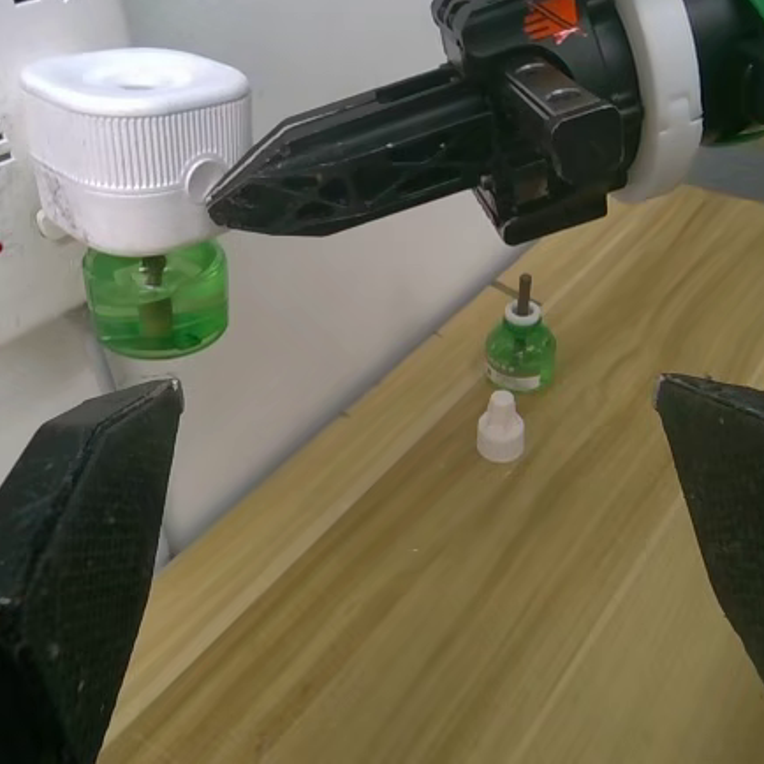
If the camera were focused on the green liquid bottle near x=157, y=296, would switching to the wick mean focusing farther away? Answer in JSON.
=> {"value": "yes"}
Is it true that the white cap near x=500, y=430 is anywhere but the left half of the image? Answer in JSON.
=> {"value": "yes"}
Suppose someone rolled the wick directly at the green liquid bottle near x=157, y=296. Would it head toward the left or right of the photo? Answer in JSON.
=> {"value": "left"}
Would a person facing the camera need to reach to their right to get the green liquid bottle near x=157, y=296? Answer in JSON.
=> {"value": "yes"}
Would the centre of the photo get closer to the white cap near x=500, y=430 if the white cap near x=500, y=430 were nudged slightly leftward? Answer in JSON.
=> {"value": "yes"}
